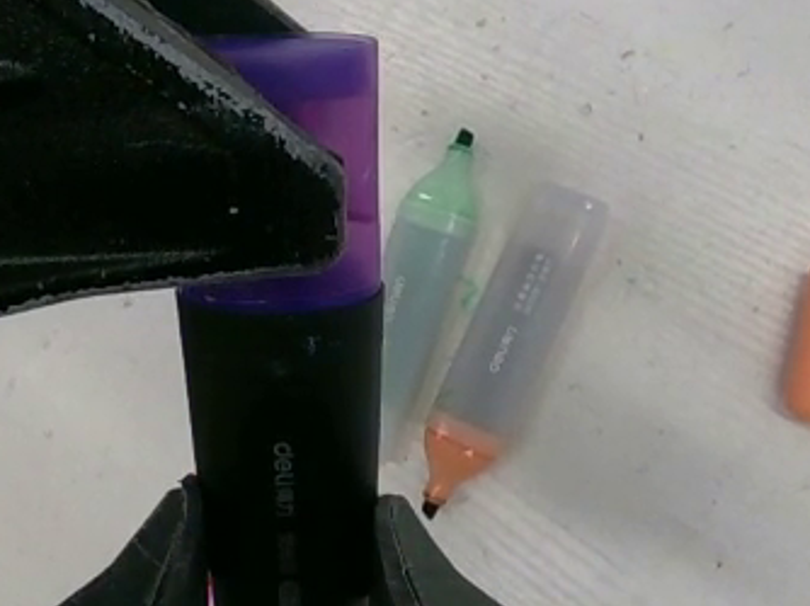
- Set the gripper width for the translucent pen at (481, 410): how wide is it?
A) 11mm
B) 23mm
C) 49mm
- B) 23mm
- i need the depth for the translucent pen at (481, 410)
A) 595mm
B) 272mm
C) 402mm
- B) 272mm
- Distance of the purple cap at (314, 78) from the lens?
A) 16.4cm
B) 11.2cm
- B) 11.2cm
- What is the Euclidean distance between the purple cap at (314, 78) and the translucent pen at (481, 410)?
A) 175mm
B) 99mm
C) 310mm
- A) 175mm
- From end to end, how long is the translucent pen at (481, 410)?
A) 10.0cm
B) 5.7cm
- A) 10.0cm
